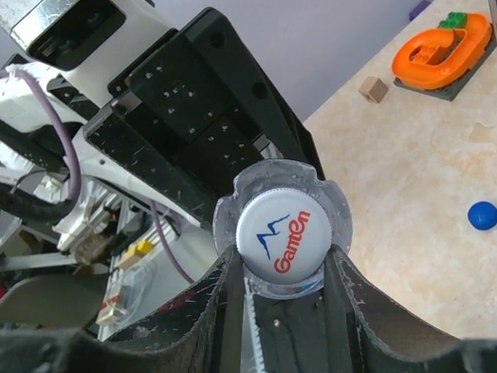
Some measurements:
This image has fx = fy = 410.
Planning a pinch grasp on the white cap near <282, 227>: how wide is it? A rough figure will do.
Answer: 31 millimeters
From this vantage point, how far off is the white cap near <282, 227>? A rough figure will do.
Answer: 134 millimeters
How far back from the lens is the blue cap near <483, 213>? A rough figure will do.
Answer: 433 millimeters
